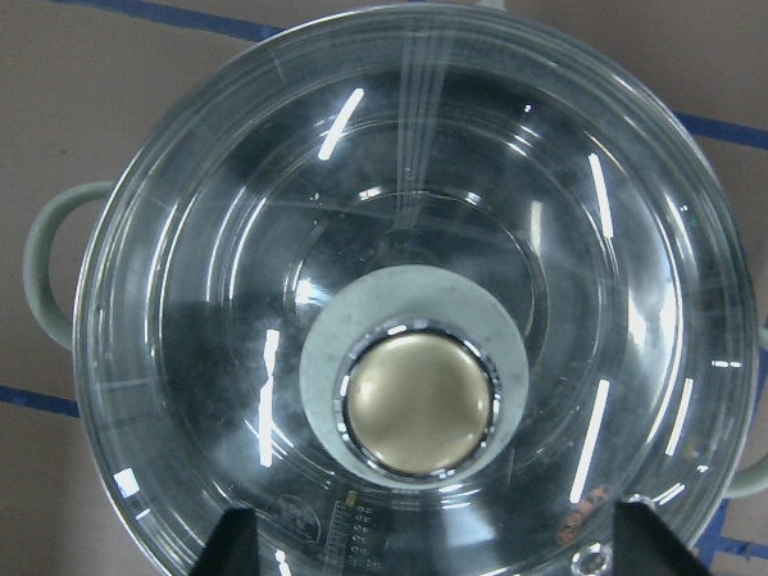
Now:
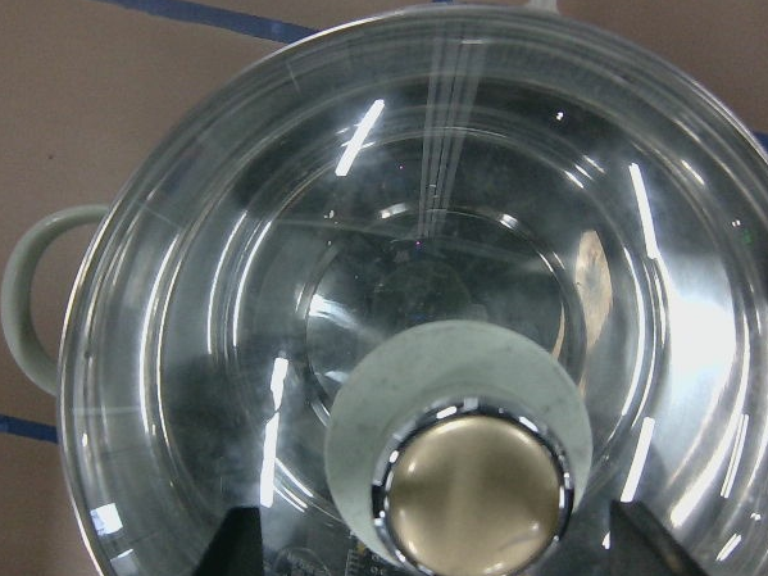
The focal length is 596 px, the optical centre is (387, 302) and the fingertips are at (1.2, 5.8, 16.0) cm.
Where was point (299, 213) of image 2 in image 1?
[287, 195]
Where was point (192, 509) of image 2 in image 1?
[202, 470]
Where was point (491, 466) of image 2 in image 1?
[434, 375]
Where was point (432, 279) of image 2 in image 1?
[409, 253]
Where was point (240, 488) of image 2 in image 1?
[241, 447]
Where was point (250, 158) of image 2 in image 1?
[240, 139]
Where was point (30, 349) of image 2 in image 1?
[48, 310]
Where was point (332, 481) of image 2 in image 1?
[307, 405]
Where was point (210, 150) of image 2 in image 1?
[204, 131]
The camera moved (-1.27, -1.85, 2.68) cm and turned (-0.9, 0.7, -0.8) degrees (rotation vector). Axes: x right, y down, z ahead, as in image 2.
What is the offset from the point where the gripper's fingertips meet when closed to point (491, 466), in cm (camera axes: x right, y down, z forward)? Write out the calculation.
Match in image 1: (434, 375)
Lens distortion: small
Corrected for the turn = (434, 375) rotated by (0.9, -0.7, 0.8) degrees = (426, 366)
Disparity in y = 366 - 466 = -100 px
Pixels from centre = 366 - 302 = 64 px
Depth = (focal length · move down - pixels from centre · move ahead) / disparity = (596 · (-1.85) - 64 · 2.68) / (-100) = (-1102.6 - 171.52) / (-100) = -1274.12 / (-100) = 12.7 cm
Right of the camera = (x - centre x) · depth / focal length = (491 - 387) · 12.7 / 596 = 2.2 cm
Down from the camera = (y - centre y) · depth / focal length = (466 - 302) · 12.7 / 596 = 3.5 cm
From the fingertips = (right, down, depth) - fingertips = (2.2, 3.5, 12.7) - (1.2, 5.8, 16.0) = (1.0, -2.3, -3.3) cm
Would closing now pinch that exact spot? no
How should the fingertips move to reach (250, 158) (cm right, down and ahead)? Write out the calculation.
Match in image 1: (240, 139)
Lens distortion: small
Corrected for the turn = (240, 139) rotated by (0.9, -0.7, 0.8) degrees = (234, 126)
Disparity in y = 126 - 158 = -32 px
Pixels from centre = 126 - 302 = -176 px
Depth = (focal length · move down - pixels from centre · move ahead) / disparity = (596 · (-1.85) - (-176) · 2.68) / (-32) = (-1102.6 - (-471.68)) / (-32) = -630.92 / (-32) = 19.7 cm
Right of the camera = (x - centre x) · depth / focal length = (250 - 387) · 19.7 / 596 = -4.5 cm
Down from the camera = (y - centre y) · depth / focal length = (158 - 302) · 19.7 / 596 = -4.8 cm
From the fingertips = (right, down, depth) - fingertips = (-4.5, -4.8, 19.7) - (1.2, 5.8, 16.0) = (-5.7, -10.6, 3.7) cm
Would closing now pinch that exact spot? no
